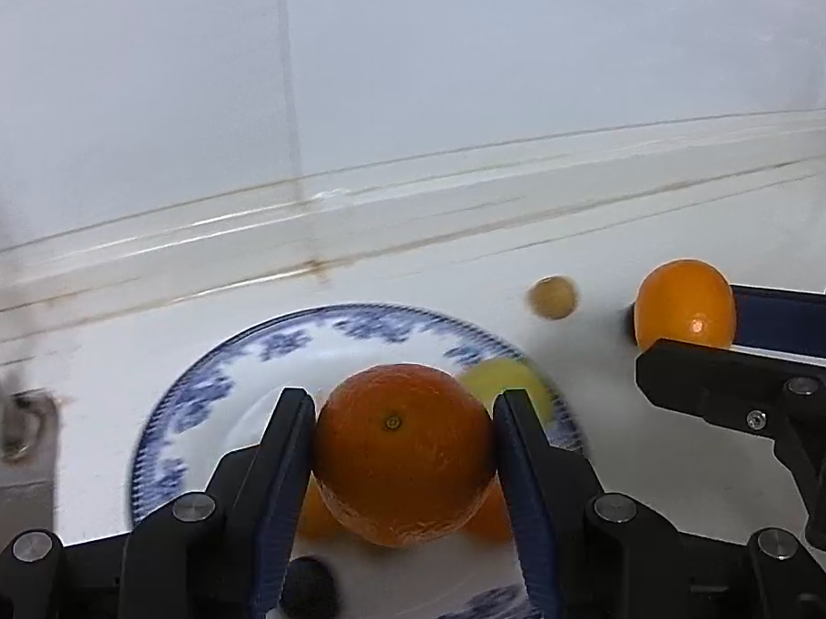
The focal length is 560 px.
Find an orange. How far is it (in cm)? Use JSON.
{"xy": [401, 437], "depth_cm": 10.4}
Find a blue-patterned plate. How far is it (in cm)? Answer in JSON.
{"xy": [427, 614], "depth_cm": 19.3}
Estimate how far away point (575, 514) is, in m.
0.080
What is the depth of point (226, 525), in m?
0.076
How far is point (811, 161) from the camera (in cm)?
55.2
